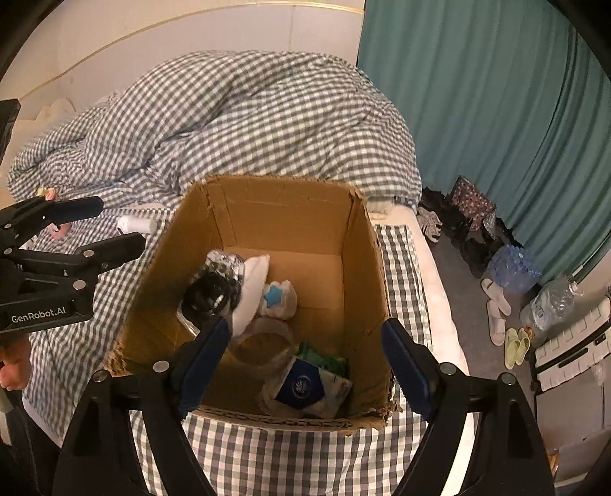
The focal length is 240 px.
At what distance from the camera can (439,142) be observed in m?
1.231

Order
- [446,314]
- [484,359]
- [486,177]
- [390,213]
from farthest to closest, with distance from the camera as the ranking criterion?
[486,177] > [484,359] > [390,213] > [446,314]

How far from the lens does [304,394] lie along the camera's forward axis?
21.3 centimetres

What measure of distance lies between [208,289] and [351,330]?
182 millimetres

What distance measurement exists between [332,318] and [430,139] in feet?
4.740

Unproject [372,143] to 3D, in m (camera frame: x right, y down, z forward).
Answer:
(0.127, -0.212, 0.395)

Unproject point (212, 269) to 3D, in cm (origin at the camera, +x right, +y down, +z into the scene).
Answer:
(-12.1, 1.8, 29.1)

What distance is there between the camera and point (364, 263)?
0.251 metres

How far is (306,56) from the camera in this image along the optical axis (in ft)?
1.246

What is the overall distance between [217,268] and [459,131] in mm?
1621

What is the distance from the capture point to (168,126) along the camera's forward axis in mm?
355

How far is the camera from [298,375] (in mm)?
219

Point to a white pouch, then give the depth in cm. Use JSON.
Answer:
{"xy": [254, 284], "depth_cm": 28.0}

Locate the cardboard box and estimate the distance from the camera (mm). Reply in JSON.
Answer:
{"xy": [267, 214], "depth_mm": 339}

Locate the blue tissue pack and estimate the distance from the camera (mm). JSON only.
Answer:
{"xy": [309, 385], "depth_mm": 217}

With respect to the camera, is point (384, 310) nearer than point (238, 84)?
Yes

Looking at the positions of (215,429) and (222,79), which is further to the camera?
(222,79)

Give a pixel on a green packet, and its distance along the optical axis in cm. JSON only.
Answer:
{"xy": [325, 361], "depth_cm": 25.3}

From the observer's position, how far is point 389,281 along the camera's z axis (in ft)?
1.205

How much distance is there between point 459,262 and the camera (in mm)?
1239

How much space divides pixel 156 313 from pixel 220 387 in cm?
12.7
